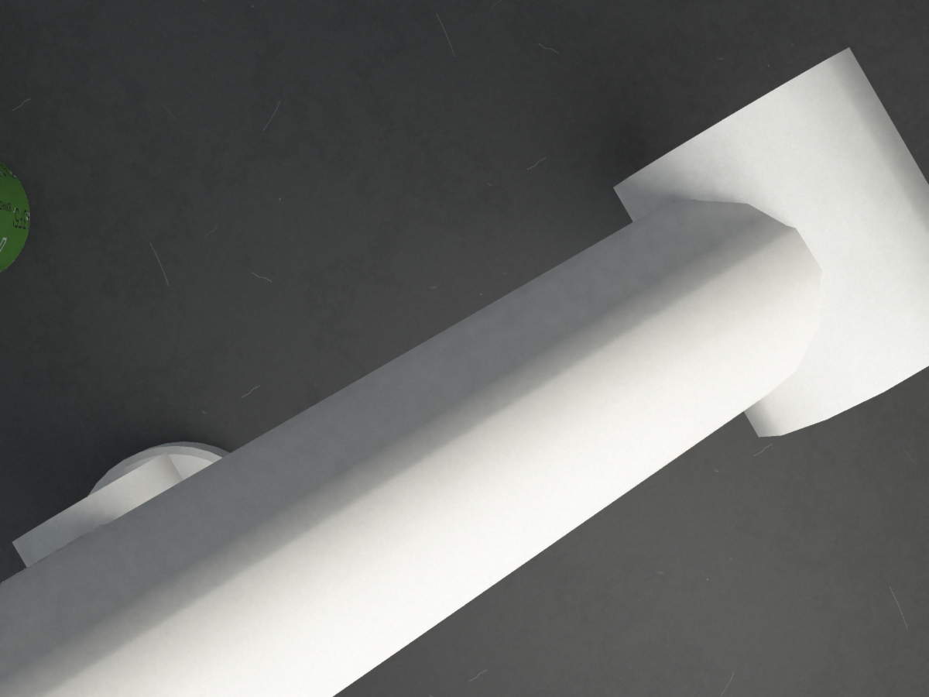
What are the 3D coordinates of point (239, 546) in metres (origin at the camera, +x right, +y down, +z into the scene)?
(-0.051, 0.045, 0.350)

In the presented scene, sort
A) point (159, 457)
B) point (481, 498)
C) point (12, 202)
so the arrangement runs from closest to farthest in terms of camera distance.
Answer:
point (481, 498) → point (159, 457) → point (12, 202)

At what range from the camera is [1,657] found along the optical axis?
1.065 feet

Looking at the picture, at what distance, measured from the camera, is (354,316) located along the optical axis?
2.816 ft

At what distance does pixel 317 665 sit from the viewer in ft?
1.16

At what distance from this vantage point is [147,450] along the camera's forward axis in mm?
829

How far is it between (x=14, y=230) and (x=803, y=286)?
0.52 metres

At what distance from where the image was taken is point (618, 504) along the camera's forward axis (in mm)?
861

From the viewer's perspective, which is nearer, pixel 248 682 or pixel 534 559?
pixel 248 682

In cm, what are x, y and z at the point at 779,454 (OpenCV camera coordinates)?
(17.6, 5.9, 86.0)

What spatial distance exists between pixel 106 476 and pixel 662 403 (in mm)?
488

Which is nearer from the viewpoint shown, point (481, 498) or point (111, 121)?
point (481, 498)

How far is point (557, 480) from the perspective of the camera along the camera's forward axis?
39.1cm

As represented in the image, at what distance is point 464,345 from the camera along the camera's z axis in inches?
15.76

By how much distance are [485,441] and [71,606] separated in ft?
0.35

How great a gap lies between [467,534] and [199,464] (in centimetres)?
47.2

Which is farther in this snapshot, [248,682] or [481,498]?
[481,498]

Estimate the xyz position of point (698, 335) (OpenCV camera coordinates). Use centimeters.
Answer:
(6.3, -0.3, 41.6)

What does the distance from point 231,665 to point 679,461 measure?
547 millimetres

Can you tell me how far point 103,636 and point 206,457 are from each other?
49.9 centimetres

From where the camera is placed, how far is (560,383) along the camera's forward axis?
1.291ft

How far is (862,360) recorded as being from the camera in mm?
441

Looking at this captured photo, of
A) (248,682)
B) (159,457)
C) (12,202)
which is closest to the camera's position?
(248,682)
